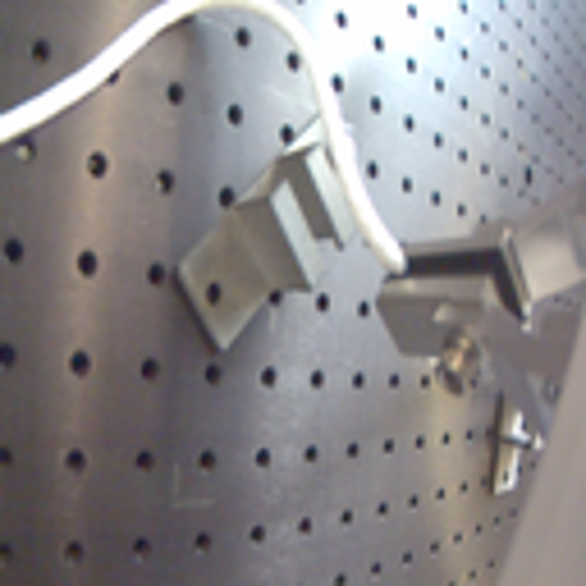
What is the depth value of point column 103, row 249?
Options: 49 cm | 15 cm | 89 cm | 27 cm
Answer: 15 cm
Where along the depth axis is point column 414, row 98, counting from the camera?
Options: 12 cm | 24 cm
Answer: 24 cm
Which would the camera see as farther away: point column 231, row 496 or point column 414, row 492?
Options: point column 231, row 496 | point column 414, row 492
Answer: point column 414, row 492
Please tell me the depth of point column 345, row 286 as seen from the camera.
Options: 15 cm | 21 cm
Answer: 21 cm
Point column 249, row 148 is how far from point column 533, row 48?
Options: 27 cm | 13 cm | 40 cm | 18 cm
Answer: 27 cm
